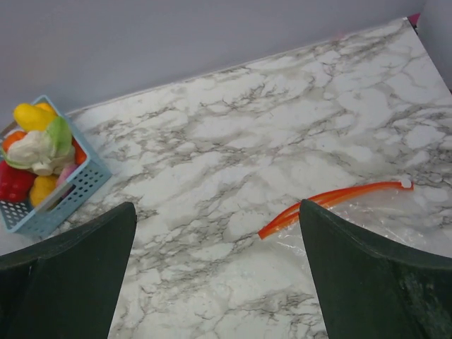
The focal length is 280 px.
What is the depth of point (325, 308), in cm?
11.0
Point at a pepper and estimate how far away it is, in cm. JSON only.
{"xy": [16, 181], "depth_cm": 54.3}
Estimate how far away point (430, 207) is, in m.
0.409
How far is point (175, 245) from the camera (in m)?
0.497
